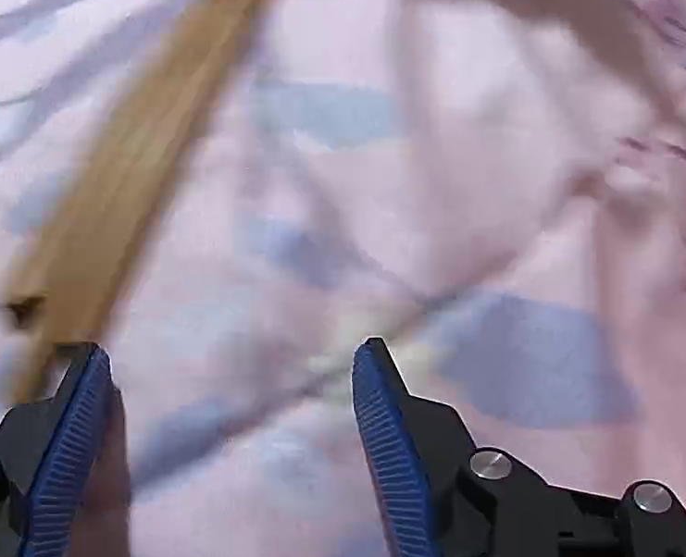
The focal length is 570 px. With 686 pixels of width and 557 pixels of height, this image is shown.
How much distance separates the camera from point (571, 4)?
22.7 centimetres

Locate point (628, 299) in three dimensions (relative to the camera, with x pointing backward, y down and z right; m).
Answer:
(-0.153, 0.008, 0.084)

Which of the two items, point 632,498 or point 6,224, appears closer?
point 632,498

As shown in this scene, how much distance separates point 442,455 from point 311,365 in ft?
0.161

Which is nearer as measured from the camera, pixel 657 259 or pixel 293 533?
pixel 293 533

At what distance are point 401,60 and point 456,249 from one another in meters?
0.075

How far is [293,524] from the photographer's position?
11.2 cm

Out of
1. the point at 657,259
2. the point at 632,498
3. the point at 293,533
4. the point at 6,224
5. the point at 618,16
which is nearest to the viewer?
the point at 632,498

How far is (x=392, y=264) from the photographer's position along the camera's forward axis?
5.79 inches

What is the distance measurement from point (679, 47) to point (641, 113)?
0.077 meters

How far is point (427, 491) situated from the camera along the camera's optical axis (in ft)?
0.264

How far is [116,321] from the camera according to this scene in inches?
5.00

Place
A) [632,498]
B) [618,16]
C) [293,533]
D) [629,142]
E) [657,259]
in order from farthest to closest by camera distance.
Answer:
[618,16], [629,142], [657,259], [293,533], [632,498]

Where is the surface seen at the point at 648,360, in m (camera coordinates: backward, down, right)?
(-0.145, 0.025, 0.088)

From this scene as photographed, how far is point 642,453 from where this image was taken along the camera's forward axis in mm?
132

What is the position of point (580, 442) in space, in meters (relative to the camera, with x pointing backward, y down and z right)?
(-0.131, 0.042, 0.061)

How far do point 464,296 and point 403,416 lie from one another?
0.056m

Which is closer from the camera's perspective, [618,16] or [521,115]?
[521,115]

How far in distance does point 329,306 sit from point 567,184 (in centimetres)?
8.9

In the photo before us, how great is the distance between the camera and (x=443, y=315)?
14.2 cm

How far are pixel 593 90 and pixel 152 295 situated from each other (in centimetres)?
17.5

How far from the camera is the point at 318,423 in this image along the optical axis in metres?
0.124

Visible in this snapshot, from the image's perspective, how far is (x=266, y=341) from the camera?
131mm
